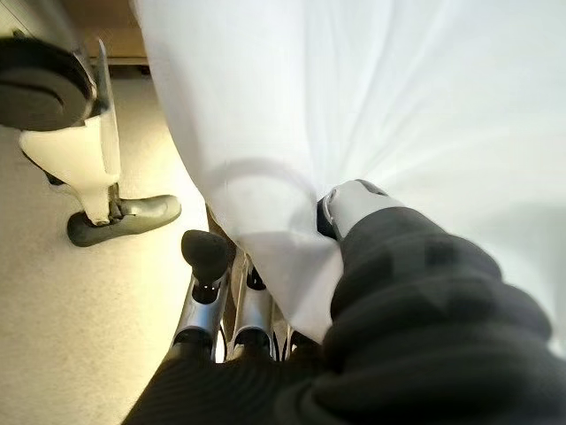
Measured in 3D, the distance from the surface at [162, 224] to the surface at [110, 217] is 0.082 m.
